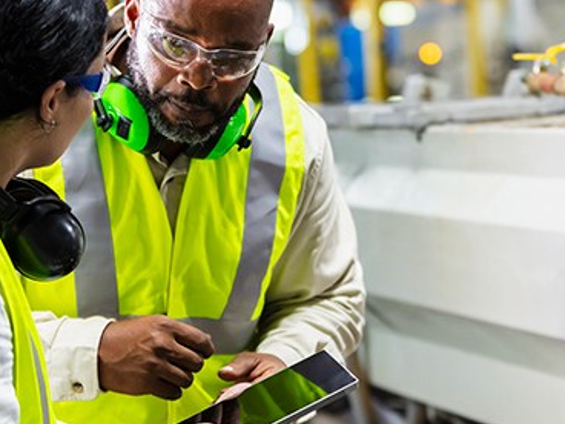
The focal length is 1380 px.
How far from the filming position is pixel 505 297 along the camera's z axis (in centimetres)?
206

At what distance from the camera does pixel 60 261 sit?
1514mm

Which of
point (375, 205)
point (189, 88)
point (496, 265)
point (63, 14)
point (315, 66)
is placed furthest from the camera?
point (315, 66)

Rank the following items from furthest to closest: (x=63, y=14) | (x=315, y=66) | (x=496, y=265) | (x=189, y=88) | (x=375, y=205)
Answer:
(x=315, y=66)
(x=375, y=205)
(x=496, y=265)
(x=189, y=88)
(x=63, y=14)

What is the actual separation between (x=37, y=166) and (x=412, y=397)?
1237 millimetres

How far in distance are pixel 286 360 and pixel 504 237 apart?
44cm

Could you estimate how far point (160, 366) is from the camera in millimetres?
1652

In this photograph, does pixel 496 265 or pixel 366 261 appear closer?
pixel 496 265

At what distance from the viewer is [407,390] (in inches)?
98.3

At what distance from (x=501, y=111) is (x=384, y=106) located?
0.26 metres

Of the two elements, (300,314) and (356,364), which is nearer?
(300,314)

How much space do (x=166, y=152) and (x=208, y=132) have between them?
10 cm

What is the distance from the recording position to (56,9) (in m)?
1.35

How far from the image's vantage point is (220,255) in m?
1.84

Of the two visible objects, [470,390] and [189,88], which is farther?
[470,390]

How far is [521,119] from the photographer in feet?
8.23

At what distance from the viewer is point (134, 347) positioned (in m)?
1.66

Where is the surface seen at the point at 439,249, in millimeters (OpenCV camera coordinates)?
(260, 62, 2281)

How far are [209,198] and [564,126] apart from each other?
654mm

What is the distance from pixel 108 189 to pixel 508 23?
9409 millimetres

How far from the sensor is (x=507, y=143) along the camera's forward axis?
218 centimetres

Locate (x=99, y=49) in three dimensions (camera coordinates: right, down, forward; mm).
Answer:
(-184, -163, 1400)

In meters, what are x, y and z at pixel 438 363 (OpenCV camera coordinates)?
(0.27, 0.26, 2.37)
